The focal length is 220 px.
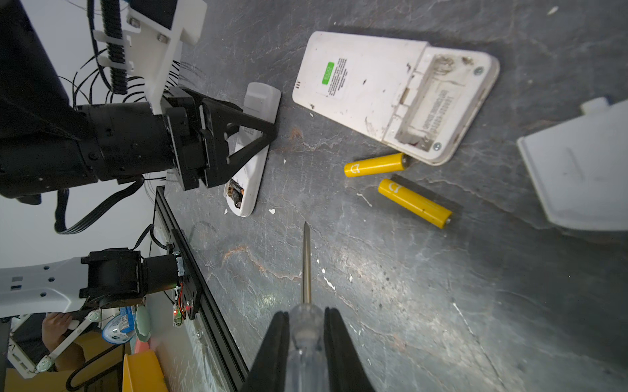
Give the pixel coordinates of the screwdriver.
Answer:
(307, 265)

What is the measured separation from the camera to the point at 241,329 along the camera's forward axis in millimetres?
289

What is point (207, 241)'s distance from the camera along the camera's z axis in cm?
37.3

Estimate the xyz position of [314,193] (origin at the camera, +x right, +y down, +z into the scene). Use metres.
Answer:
(0.000, -0.002, 0.203)

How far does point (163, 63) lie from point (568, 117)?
0.241 m

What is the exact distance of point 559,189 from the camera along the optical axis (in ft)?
0.332

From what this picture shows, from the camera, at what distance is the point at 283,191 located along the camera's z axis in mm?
234

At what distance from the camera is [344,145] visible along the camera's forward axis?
0.592 ft

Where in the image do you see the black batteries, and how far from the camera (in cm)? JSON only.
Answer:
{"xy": [236, 195], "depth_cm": 27.0}

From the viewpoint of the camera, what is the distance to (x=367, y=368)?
0.163 m

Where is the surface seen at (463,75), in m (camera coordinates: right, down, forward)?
(0.074, -0.057, 0.114)

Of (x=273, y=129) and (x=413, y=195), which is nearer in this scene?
(x=413, y=195)

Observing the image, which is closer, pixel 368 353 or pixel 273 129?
pixel 368 353

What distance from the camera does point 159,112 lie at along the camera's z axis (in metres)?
0.179

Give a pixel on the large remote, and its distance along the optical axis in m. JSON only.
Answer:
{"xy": [358, 82], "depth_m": 0.152}

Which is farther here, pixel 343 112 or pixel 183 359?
pixel 183 359

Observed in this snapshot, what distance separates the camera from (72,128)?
144 mm

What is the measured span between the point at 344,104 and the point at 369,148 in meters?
0.035

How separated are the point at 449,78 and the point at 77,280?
496 mm

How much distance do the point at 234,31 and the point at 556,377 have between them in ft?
1.408

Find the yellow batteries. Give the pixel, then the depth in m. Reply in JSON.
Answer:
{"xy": [374, 165], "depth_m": 0.151}
